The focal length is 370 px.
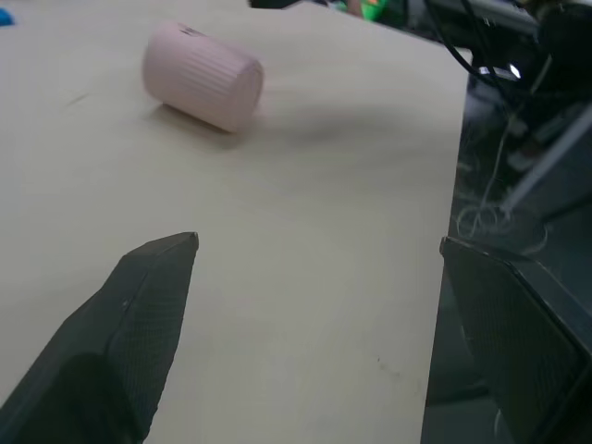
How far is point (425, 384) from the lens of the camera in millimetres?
220

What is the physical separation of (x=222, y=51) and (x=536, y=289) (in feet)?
1.045

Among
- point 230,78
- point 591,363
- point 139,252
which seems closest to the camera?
point 591,363

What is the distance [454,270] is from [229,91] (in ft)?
0.883

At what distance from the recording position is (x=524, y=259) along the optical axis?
0.076 metres

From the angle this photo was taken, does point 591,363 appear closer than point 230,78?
Yes

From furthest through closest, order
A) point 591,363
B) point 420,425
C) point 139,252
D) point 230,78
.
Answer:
point 230,78, point 420,425, point 139,252, point 591,363

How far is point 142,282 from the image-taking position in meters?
0.067

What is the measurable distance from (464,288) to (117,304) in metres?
0.077

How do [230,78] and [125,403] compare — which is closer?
[125,403]

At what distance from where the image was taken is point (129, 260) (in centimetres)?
7.5

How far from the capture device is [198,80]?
31.3cm

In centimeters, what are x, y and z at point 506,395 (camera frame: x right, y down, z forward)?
(4.1, 3.4, 7.0)

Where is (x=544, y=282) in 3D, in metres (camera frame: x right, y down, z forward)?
(0.048, 0.011, 0.069)

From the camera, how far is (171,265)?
8.2 cm

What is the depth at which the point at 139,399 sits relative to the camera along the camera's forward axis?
2.55 inches

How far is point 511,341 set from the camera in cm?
7.0

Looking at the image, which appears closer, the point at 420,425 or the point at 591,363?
the point at 591,363

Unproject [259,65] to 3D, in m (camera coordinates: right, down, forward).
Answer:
(-0.033, -0.143, 0.327)

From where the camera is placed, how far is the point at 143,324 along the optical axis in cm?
6.6
